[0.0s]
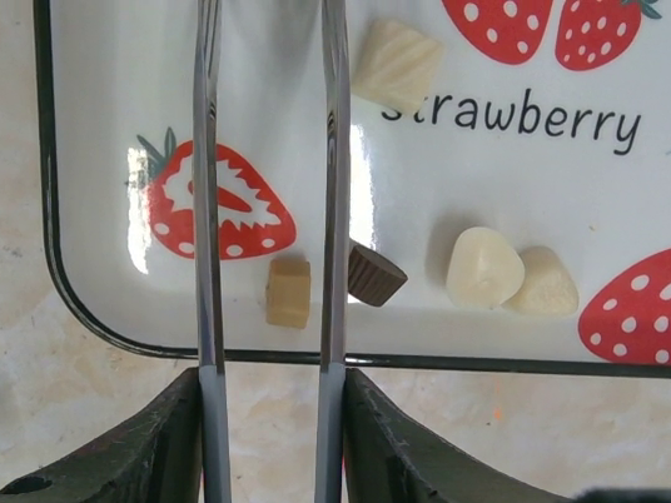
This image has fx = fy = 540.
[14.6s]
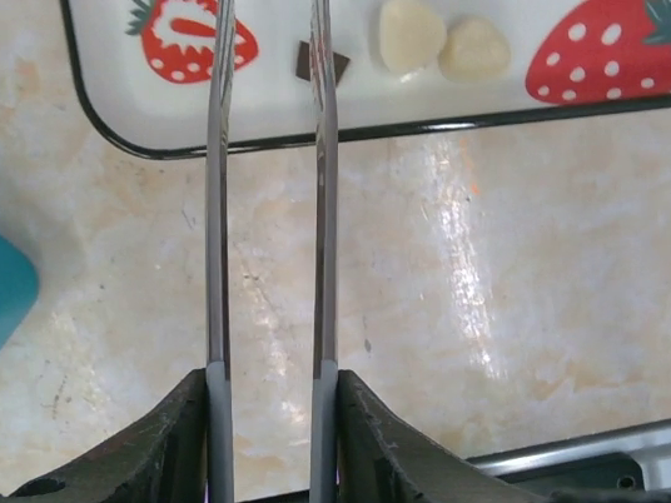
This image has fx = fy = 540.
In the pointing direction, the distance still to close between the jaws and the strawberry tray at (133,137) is 0.176m.
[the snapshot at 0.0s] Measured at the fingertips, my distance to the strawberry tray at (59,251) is 0.104m.
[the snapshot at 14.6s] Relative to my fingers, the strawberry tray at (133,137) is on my left.
